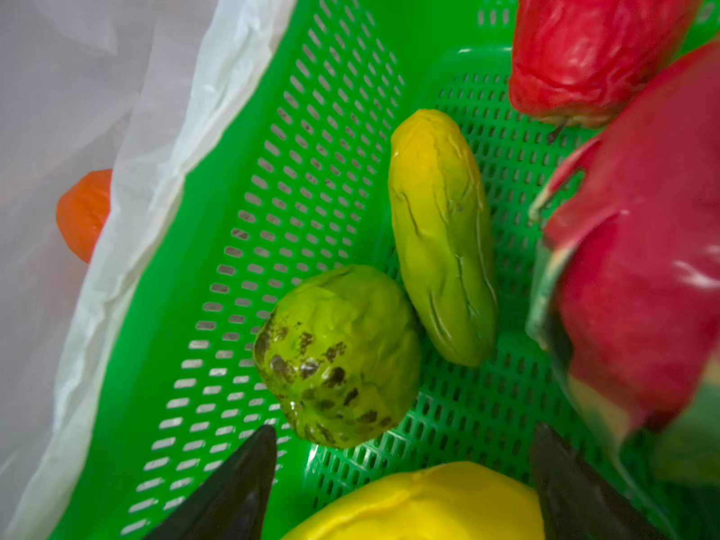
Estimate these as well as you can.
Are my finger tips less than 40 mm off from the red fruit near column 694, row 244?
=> no
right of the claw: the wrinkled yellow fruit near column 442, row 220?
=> yes
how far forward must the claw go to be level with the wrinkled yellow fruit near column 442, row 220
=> about 6.1 cm
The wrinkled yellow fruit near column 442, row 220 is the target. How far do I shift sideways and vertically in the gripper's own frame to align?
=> 1.8 cm to the right, then 4.7 cm up
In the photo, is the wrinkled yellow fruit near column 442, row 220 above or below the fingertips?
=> above
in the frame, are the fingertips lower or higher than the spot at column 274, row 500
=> higher
